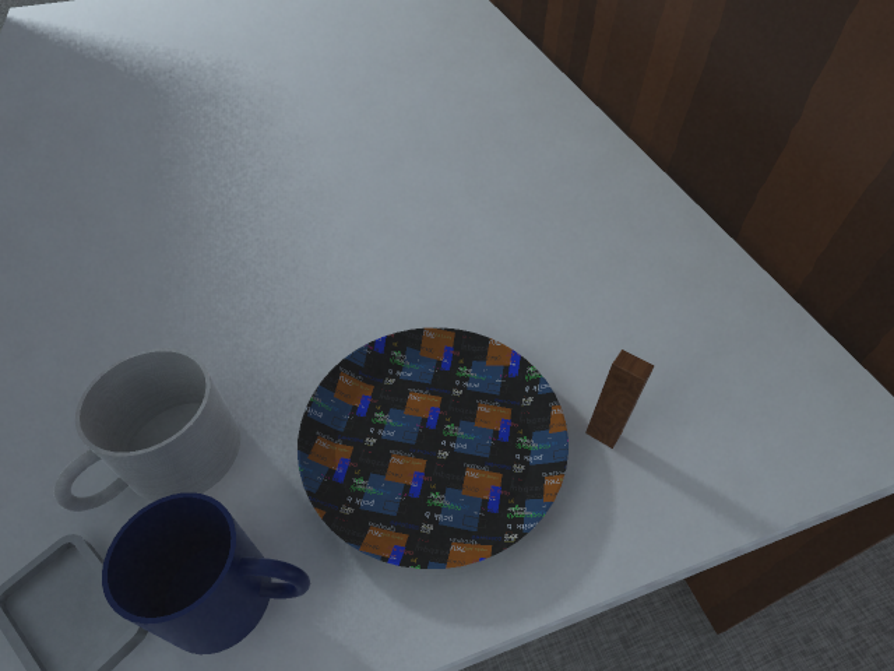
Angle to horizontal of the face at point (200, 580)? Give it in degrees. 0
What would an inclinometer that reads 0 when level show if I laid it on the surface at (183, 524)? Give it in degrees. 90
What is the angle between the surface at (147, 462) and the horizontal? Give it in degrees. 90
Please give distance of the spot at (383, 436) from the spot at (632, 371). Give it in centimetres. 20
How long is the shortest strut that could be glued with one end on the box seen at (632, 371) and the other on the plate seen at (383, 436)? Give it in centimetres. 2
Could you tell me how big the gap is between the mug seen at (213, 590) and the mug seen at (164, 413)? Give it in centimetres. 4
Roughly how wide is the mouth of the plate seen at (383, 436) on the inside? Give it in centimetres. 21
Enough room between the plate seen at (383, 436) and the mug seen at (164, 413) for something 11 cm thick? No
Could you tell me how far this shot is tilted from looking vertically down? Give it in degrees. 39
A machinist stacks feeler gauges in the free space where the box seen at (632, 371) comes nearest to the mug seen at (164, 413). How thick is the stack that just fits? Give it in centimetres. 29
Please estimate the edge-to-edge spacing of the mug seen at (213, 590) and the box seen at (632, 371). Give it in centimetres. 24
